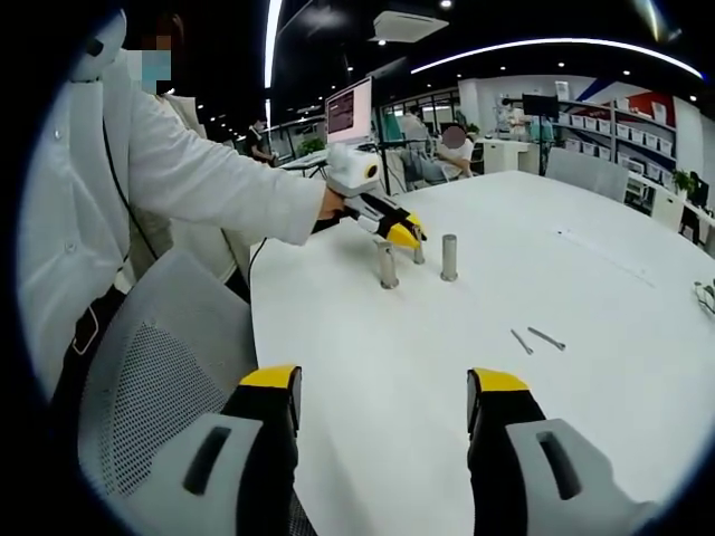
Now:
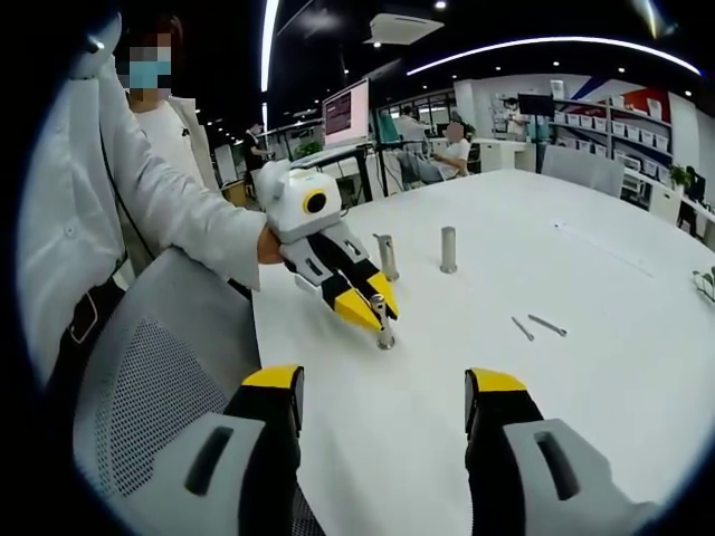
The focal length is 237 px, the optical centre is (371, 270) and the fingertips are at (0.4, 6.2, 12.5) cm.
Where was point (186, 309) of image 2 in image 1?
[186, 311]
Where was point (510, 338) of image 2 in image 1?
[509, 351]
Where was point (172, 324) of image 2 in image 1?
[172, 326]
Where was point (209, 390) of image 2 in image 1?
[208, 392]
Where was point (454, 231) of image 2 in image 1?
[455, 239]
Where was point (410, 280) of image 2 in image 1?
[410, 287]
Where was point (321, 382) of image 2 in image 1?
[319, 384]
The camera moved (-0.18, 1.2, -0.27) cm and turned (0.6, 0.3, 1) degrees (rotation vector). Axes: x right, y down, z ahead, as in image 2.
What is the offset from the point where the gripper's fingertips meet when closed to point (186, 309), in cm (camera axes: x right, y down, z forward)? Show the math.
Same point in image 1: (186, 311)
Lens distortion: too large to triangulate
Depth by eye ~ 22.6 cm
Right of the camera ~ -23.1 cm
Down from the camera ~ 5.0 cm
From the fingertips = (right, down, depth) - fingertips = (-23.1, 5.0, 22.6) - (0.4, 6.2, 12.5) = (-23.5, -1.2, 10.1) cm
Would the fingertips close on that exact spot? no
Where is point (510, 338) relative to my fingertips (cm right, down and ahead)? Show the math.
Same point in image 1: (509, 351)
Lens distortion: too large to triangulate
Depth by eye ~ 21.0 cm
Right of the camera ~ 14.6 cm
Down from the camera ~ 7.2 cm
From the fingertips = (right, down, depth) - fingertips = (14.6, 7.2, 21.0) - (0.4, 6.2, 12.5) = (14.2, 1.0, 8.5) cm
Would the fingertips close on that exact spot? no
